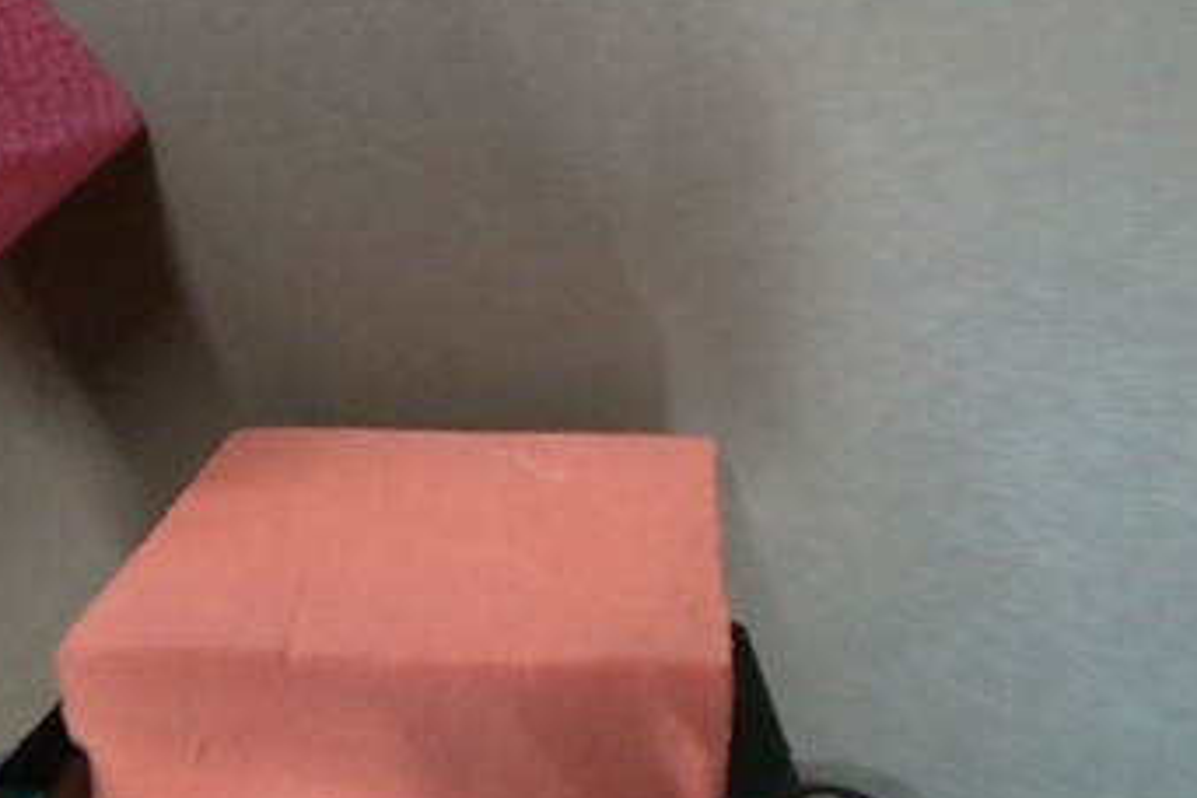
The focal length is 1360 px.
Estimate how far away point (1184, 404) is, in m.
0.176
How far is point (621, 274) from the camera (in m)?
0.182
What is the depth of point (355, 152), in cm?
18.4
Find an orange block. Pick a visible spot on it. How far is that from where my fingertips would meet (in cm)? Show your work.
Where the fingertips would meet: pixel (433, 730), depth ≈ 16.4 cm
Orange block: pixel (404, 684), depth ≈ 11.9 cm
Ahead = object depth - fingertip depth = 11.9 - 16.4 = -4.5 cm
Right of the fingertips ≈ 0.0 cm
Down from the fingertips ≈ -2.1 cm
Distance = sqrt(ahead^2 + right^2 + down^2) = sqrt((-4.5)^2 + 0.0^2 + (-2.1)^2) = 5.0 cm
